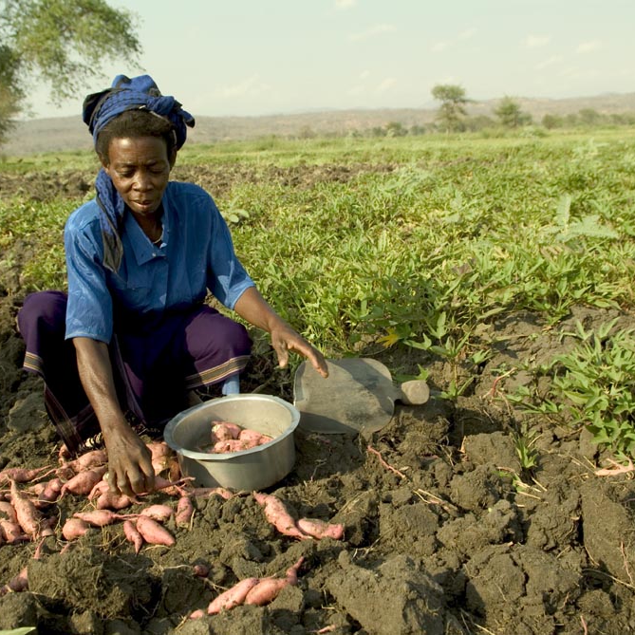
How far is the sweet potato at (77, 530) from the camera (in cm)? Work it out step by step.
Edges: (61, 529), (88, 529)
Actual size ≈ 8.3 cm
Size in the image = 88 − 61 = 27 px
Focal length ≈ 630 px
Depth = focal length × actual size ÷ size in the image = 630 × 8.3 ÷ 27 = 193.7 cm
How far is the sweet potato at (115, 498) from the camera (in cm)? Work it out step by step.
Edges: (96, 499), (132, 499)
Actual size ≈ 11.7 cm
Size in the image = 132 − 96 = 36 px
Depth = focal length × actual size ÷ size in the image = 630 × 11.7 ÷ 36 = 204.8 cm
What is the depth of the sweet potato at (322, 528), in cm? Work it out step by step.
Edges: (295, 527), (344, 532)
Actual size ≈ 14.3 cm
Size in the image = √((344 − 295)² + (532 − 527)²) = 49 px
Depth = focal length × actual size ÷ size in the image = 630 × 14.3 ÷ 49 = 183.9 cm
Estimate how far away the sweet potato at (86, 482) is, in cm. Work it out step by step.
Edges: (62, 495), (102, 466)
Actual size ≈ 16.8 cm
Size in the image = √((102 − 62)² + (495 − 466)²) = 49 px
Depth = focal length × actual size ÷ size in the image = 630 × 16.8 ÷ 49 = 216.0 cm
